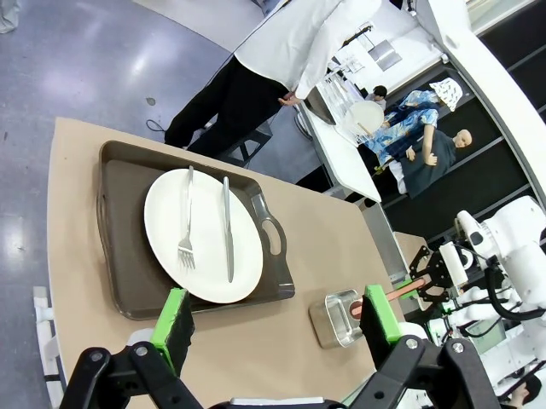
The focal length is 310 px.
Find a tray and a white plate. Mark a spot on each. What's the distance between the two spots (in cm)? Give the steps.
Tray: pixel (130, 168), depth: about 48.3 cm
White plate: pixel (206, 281), depth: about 48.4 cm
Difference in the image plane: about 22.9 cm
Depth difference = 48.4 - 48.3 = 0.1 cm
Distance = sqrt(difference in the image plane^2 + depth difference^2) = sqrt(22.9^2 + 0.1^2) = 22.9 cm
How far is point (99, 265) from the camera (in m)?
0.368
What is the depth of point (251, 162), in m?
2.320
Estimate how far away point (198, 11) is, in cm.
276.0
